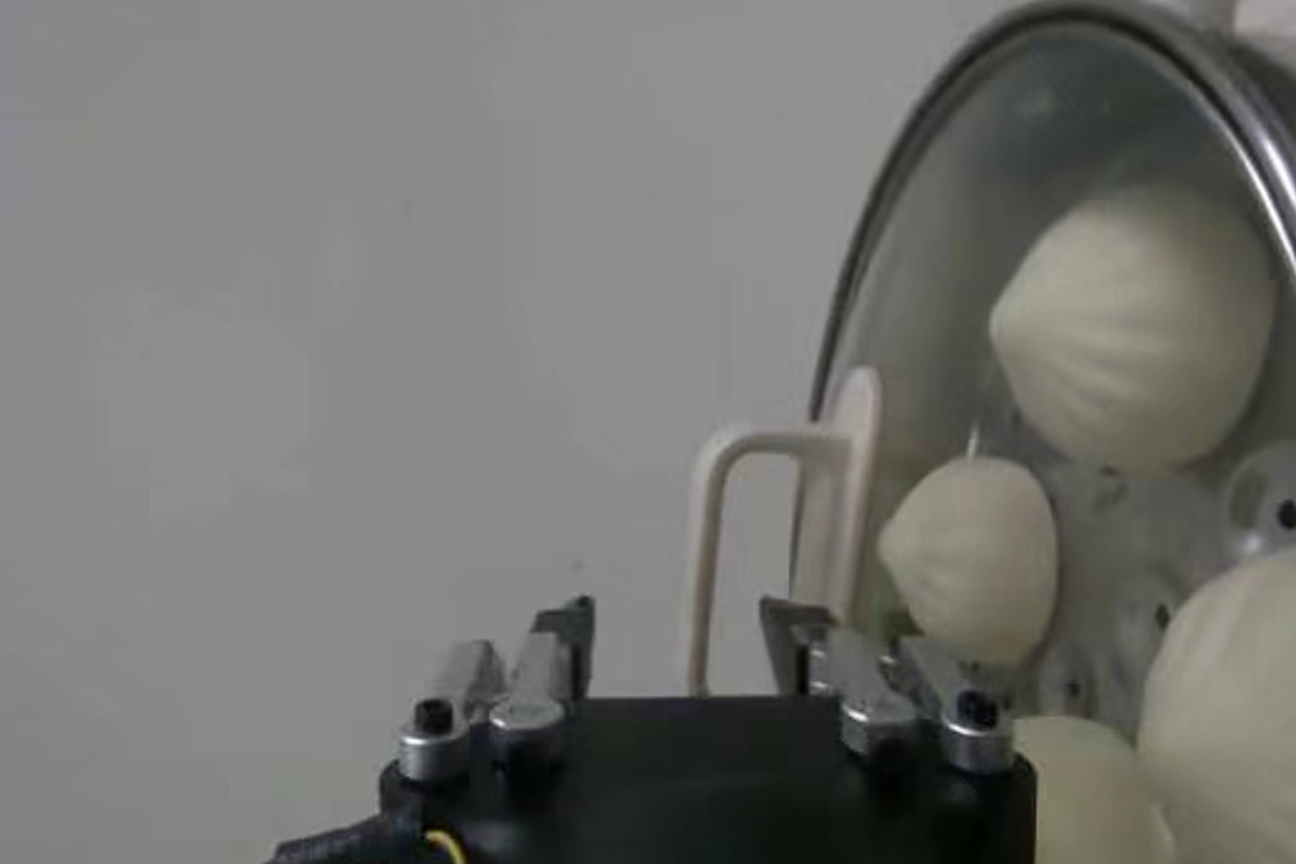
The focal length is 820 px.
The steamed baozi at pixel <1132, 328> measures 7 cm across.
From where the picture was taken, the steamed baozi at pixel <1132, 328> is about 21 cm away.
